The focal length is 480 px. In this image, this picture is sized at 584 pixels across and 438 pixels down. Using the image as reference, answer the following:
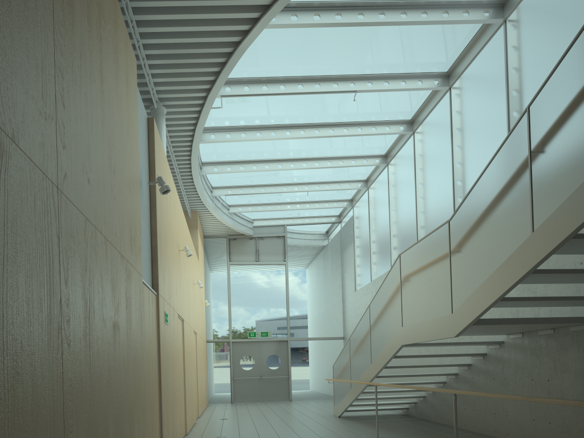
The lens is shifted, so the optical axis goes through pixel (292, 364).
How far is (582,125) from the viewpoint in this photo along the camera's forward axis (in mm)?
3187

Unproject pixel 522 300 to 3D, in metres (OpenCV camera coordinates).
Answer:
(2.13, -0.58, 4.47)

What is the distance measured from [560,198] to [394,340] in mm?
3618

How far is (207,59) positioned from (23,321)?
19.7ft

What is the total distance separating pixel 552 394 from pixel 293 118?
7008mm

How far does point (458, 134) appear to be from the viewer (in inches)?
322

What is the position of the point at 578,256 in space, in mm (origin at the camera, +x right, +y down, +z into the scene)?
(3202, -1206, 5425)

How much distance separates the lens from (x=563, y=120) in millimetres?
3371

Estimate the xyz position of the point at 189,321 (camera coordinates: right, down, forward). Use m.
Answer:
(-2.06, -0.85, 9.73)

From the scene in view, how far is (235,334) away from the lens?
1641 cm

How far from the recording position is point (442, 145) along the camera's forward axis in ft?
28.9

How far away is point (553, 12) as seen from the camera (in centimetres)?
576

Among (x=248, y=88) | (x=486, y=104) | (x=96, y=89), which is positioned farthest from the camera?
(x=248, y=88)

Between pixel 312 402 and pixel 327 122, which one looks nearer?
pixel 327 122

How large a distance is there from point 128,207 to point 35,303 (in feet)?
7.45

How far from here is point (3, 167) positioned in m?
1.79

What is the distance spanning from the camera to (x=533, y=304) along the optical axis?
474 centimetres

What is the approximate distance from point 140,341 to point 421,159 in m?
7.78

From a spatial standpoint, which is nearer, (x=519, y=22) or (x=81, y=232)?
(x=81, y=232)

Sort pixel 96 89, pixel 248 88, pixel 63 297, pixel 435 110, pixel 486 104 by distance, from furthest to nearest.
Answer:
pixel 435 110
pixel 248 88
pixel 486 104
pixel 96 89
pixel 63 297

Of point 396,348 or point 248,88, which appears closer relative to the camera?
point 396,348

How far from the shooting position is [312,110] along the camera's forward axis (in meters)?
9.21

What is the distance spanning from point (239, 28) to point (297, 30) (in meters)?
1.29
